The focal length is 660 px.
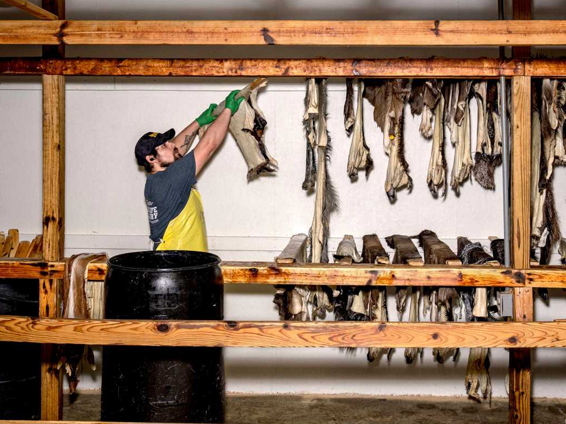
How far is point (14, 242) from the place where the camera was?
16.9 feet

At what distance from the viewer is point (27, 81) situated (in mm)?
5518

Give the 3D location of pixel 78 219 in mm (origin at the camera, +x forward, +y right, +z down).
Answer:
(5574, -1712, 67)

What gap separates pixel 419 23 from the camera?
325 cm

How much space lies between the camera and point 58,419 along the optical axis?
4.58 metres

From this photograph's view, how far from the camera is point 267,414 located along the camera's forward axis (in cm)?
519

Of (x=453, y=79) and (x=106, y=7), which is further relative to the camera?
(x=106, y=7)

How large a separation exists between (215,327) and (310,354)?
9.46 ft

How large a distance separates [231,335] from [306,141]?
8.97 feet

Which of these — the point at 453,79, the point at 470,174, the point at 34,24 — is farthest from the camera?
the point at 470,174

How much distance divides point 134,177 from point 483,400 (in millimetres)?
3421

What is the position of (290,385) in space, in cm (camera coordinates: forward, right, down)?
(556, 7, 147)

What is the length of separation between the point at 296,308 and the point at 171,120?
1.91 m

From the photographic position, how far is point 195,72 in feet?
13.7

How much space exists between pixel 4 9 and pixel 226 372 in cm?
352

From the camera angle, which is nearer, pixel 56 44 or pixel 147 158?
pixel 56 44

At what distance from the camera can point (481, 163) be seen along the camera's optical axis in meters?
4.78

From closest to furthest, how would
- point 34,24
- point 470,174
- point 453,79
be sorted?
point 34,24 < point 453,79 < point 470,174

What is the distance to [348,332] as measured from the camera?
9.09 ft

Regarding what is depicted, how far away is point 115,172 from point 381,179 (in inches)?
86.7

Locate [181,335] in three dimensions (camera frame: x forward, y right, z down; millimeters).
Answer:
(2815, -431, 526)

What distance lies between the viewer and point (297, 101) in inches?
211
